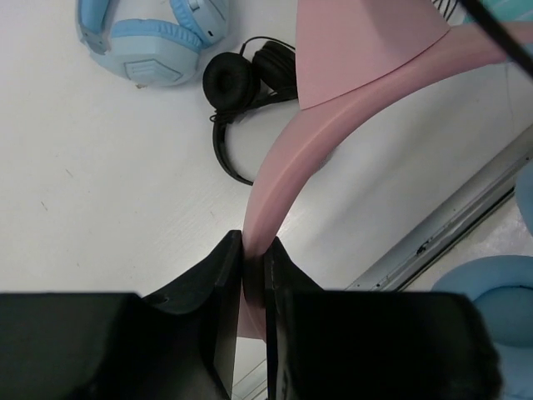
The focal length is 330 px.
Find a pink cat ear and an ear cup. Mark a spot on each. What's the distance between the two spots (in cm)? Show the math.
Pink cat ear: at (352, 42), depth ~ 9.9 cm
Ear cup: at (231, 83), depth ~ 38.4 cm
Difference in the image plane ~ 11.3 cm
Depth difference = 38.4 - 9.9 = 28.5 cm
Straight-line distance = sqrt(difference in the image plane**2 + depth difference**2) = sqrt(11.3**2 + 28.5**2) = 30.7 cm
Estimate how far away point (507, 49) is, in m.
0.086
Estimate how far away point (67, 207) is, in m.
0.472
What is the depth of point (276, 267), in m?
0.101
